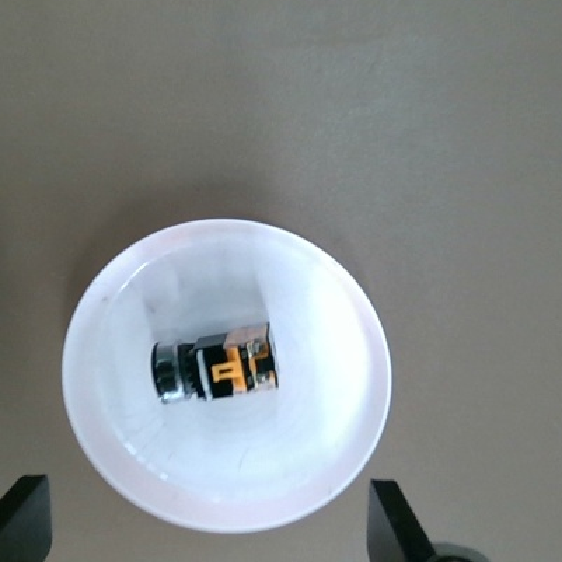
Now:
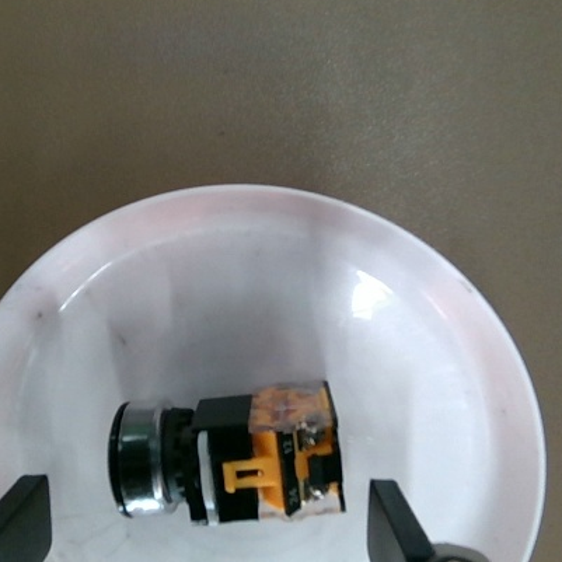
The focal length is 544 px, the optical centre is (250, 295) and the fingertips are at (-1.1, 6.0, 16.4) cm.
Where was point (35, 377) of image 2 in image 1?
[105, 334]
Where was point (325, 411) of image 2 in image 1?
[264, 335]
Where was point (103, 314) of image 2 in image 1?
[140, 295]
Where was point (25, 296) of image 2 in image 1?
[96, 289]
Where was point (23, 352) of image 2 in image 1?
[97, 321]
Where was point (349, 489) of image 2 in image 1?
[281, 378]
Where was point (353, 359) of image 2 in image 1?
[283, 308]
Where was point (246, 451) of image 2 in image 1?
[223, 359]
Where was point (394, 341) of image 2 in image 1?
[306, 297]
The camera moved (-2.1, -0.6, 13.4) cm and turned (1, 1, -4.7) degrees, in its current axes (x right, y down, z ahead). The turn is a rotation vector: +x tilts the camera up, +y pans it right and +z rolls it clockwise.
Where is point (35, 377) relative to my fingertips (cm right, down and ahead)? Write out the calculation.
Match in image 1: (105, 334)
Lens distortion: small
Without the rotation = (105, 334) rotated by (-1, -1, 4.7) degrees = (91, 331)
Shift in x = 91 - 35 = 56 px
Pixels from centre = 91 - 250 = -159 px
Depth = (focal length * move right - pixels from centre * move ahead) / shift = (544 * (-2.1) - (-159) * 13.4) / 56 = (-1142.4 - (-2130.6)) / 56 = 988.2 / 56 = 17.6 cm
Right of the camera = (x - centre x) * depth / focal length = (35 - 250) * 17.6 / 544 = -7.0 cm
Down from the camera = (y - centre y) * depth / focal length = (377 - 295) * 17.6 / 544 = 2.7 cm
From the fingertips = (right, down, depth) - fingertips = (-7.0, 2.7, 17.6) - (-1.1, 6.0, 16.4) = (-5.9, -3.3, 1.2) cm
If I closed now, would that point be between the fingertips? no
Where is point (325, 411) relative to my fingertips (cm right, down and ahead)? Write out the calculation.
Match in image 1: (264, 335)
Lens distortion: small
Without the rotation = (264, 335) rotated by (-1, -1, 4.7) degrees = (251, 345)
Shift in x = 251 - 325 = -74 px
Pixels from centre = 251 - 250 = 1 px
Depth = (focal length * move right - pixels from centre * move ahead) / shift = (544 * (-2.1) - 1 * 13.4) / (-74) = (-1142.4 - 13.4) / (-74) = -1155.8 / (-74) = 15.6 cm
Right of the camera = (x - centre x) * depth / focal length = (325 - 250) * 15.6 / 544 = 2.2 cm
Down from the camera = (y - centre y) * depth / focal length = (411 - 295) * 15.6 / 544 = 3.3 cm
From the fingertips = (right, down, depth) - fingertips = (2.2, 3.3, 15.6) - (-1.1, 6.0, 16.4) = (3.3, -2.7, -0.8) cm
If I closed now, would that point be between the fingertips? no
